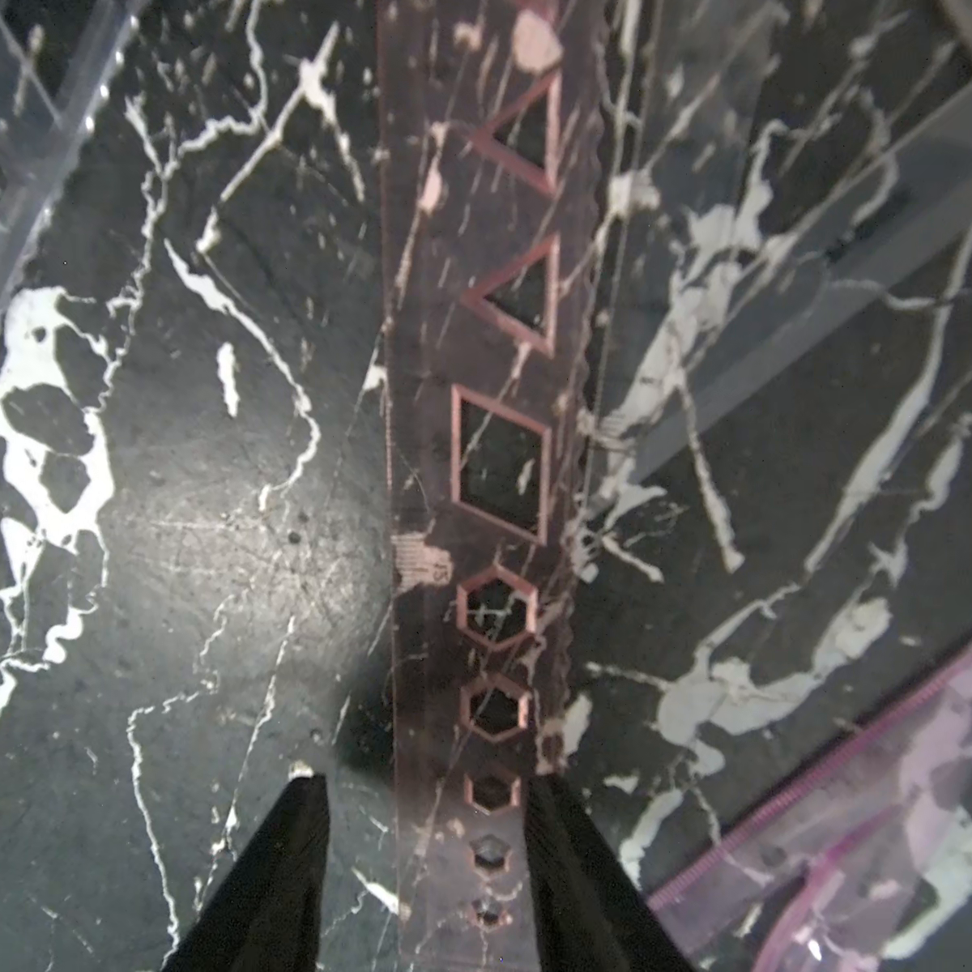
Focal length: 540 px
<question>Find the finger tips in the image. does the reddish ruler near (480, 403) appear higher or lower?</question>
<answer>Higher</answer>
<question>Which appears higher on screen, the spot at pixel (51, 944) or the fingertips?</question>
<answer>The fingertips</answer>
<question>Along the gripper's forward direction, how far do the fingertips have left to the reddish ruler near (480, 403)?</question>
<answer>Roughly 0.025 meters</answer>
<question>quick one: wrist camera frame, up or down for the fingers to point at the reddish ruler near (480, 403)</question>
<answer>Up</answer>
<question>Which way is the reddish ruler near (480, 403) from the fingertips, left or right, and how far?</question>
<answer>0.003 meters right</answer>
